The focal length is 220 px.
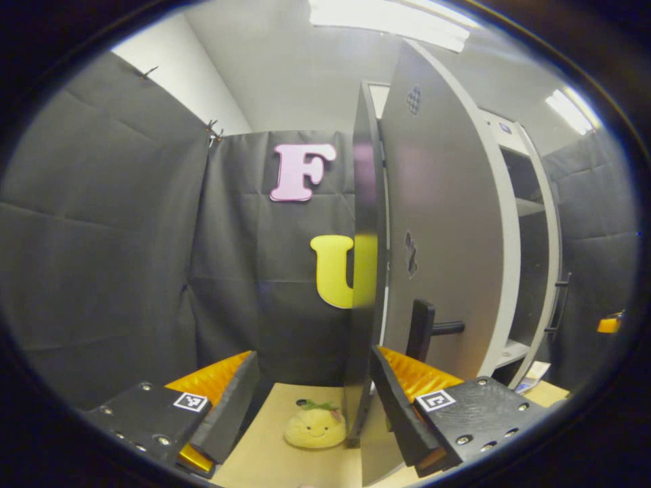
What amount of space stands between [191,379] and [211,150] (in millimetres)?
1151

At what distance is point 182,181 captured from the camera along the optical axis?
72.5cm

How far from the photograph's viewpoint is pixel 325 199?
89.4cm

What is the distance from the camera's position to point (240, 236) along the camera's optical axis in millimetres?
866

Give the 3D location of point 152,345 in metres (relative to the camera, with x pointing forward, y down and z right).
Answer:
(0.493, 0.405, -0.597)

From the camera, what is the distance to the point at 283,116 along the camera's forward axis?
6.748ft

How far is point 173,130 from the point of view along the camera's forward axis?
0.593m

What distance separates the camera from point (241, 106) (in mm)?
1770

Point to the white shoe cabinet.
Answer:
(531, 224)

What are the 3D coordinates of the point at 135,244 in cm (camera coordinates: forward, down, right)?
(48.9, -0.1, -59.5)

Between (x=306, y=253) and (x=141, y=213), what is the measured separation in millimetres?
648

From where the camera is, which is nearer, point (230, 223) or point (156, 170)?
point (156, 170)

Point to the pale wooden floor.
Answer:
(273, 461)

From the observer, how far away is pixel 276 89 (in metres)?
1.590

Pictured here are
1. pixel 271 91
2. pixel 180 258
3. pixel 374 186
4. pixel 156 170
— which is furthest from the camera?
pixel 271 91

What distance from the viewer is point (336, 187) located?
899 mm

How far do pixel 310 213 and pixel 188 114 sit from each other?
79.7cm

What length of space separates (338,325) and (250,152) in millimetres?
986

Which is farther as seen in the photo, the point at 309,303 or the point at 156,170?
the point at 309,303

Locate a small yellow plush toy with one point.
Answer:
(314, 427)
